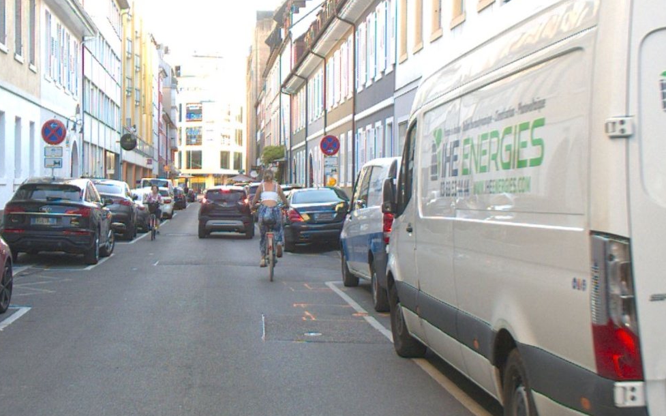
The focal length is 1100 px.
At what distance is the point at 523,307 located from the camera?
586 centimetres

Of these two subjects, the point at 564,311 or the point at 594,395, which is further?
the point at 564,311

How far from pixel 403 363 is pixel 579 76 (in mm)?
5189

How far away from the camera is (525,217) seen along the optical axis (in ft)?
18.9

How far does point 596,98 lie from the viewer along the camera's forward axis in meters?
4.80

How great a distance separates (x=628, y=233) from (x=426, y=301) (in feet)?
13.8

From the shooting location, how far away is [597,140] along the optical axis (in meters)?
4.73

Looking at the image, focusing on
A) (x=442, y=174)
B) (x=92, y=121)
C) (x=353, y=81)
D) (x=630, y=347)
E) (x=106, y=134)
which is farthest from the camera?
(x=106, y=134)

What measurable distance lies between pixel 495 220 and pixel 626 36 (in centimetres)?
200

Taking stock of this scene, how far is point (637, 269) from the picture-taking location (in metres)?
4.56

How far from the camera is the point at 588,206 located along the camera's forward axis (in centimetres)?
485

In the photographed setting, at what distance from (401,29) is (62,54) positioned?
49.3 ft

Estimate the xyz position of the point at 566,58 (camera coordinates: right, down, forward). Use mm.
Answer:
(1085, -665, 5252)

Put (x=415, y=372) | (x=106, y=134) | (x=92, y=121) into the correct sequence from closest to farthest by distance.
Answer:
(x=415, y=372), (x=92, y=121), (x=106, y=134)

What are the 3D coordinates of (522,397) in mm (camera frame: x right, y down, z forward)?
(1022, 977, 6086)

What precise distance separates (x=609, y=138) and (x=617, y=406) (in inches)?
41.1

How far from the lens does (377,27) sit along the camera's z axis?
3845 cm

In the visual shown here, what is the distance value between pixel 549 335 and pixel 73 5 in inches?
1472

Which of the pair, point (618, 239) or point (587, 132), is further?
point (587, 132)

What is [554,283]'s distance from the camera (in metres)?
5.27

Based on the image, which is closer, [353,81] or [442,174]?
[442,174]

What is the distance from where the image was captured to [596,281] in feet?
15.5

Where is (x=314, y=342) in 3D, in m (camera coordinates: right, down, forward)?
(-0.19, 1.28, 11.07)
